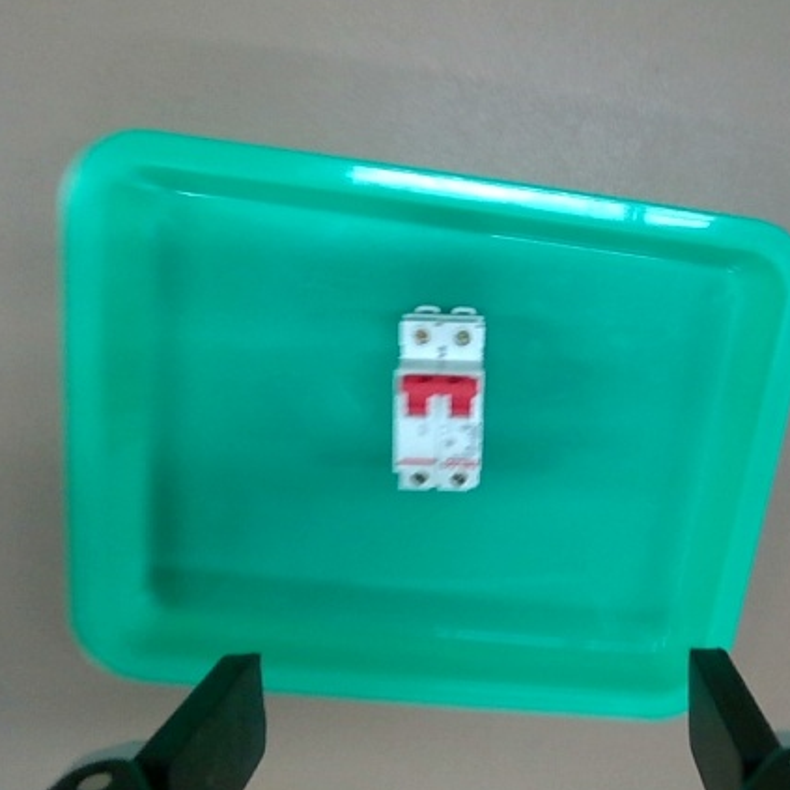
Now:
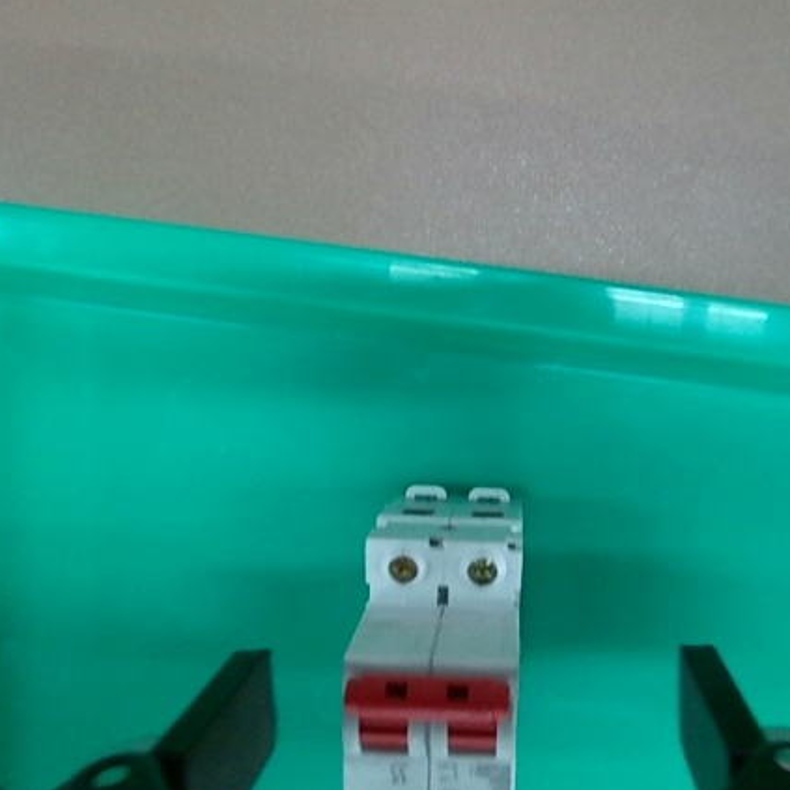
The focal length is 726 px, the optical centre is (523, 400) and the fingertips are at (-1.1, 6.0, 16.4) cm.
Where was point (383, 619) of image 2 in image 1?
[411, 361]
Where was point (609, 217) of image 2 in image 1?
[532, 149]
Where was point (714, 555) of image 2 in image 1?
[594, 347]
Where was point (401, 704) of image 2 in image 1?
[424, 388]
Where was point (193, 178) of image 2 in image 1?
[288, 122]
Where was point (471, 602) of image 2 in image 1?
[457, 355]
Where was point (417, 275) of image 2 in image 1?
[422, 180]
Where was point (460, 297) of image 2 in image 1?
[448, 193]
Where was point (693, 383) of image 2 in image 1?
[581, 246]
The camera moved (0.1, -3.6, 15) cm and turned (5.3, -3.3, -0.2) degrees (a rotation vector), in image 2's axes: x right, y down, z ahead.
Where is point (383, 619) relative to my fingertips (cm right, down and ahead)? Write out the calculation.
Same point in image 1: (411, 361)
Lens distortion: small
With the camera's turn undone = (411, 361) rotated by (-5.3, 3.3, 0.2) degrees = (454, 428)
Shift in y = 428 - 619 = -191 px
Pixels from centre = 428 - 400 = 28 px
Depth = (focal length * move down - pixels from centre * move ahead) / shift = (726 * (-3.6) - 28 * 15) / (-191) = (-2613.6 - 420) / (-191) = -3033.6 / (-191) = 15.9 cm
Right of the camera = (x - centre x) * depth / focal length = (383 - 523) * 15.9 / 726 = -3.1 cm
Down from the camera = (y - centre y) * depth / focal length = (619 - 400) * 15.9 / 726 = 4.8 cm
Offset = (right, down, depth) - fingertips = (-3.1, 4.8, 15.9) - (-1.1, 6.0, 16.4) = (-2.0, -1.2, -0.5) cm
Between the fingers? maybe
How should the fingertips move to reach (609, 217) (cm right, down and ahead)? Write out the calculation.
Same point in image 1: (532, 149)
Lens distortion: small
With the camera's turn undone = (532, 149) rotated by (-5.3, 3.3, 0.2) degrees = (574, 222)
Shift in x = 574 - 609 = -35 px
Pixels from centre = 574 - 523 = 51 px
Depth = (focal length * move right - pixels from centre * move ahead) / shift = (726 * 0.1 - 51 * 15) / (-35) = (72.6 - 765) / (-35) = -692.4 / (-35) = 19.8 cm
Right of the camera = (x - centre x) * depth / focal length = (609 - 523) * 19.8 / 726 = 2.3 cm
Down from the camera = (y - centre y) * depth / focal length = (217 - 400) * 19.8 / 726 = -5.0 cm
Offset = (right, down, depth) - fingertips = (2.3, -5.0, 19.8) - (-1.1, 6.0, 16.4) = (3.4, -11.0, 3.4) cm
Between the fingers? no
